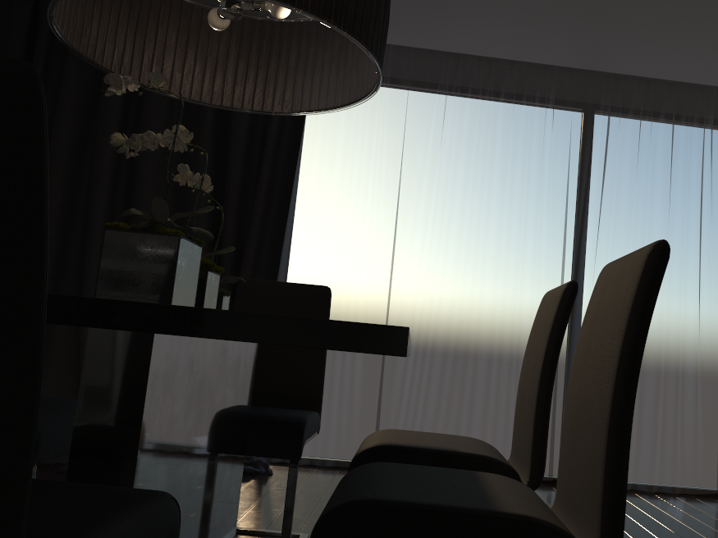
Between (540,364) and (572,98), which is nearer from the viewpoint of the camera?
(540,364)

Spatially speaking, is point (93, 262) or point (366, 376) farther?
point (366, 376)

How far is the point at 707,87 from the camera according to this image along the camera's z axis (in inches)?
184

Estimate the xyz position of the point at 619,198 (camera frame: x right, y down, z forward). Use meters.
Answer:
(1.72, -0.47, 4.64)

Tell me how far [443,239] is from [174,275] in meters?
3.27

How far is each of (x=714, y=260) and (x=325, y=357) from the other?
10.1 feet

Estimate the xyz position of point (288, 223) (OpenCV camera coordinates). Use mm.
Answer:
(-432, -282, 4510)

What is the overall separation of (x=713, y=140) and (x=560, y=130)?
1068mm

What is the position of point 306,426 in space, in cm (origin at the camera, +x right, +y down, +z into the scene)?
(-17, 51, 236)

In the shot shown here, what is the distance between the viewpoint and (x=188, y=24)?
168cm

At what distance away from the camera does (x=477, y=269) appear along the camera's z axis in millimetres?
4525

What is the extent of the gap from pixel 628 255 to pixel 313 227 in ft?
10.9

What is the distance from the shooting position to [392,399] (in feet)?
14.6

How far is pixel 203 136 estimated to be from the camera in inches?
171

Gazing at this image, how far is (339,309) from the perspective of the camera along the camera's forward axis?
4.47 meters

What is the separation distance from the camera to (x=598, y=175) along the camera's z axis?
15.0 ft

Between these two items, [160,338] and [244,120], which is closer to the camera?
[160,338]

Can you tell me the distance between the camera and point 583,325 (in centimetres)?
150

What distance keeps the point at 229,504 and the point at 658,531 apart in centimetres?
227

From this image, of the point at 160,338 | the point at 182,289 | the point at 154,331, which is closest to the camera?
the point at 154,331

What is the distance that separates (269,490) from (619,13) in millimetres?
2932

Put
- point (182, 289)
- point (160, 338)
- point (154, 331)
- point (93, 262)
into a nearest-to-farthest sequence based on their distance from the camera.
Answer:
point (154, 331) < point (160, 338) < point (182, 289) < point (93, 262)

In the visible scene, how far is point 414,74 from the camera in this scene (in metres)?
4.67
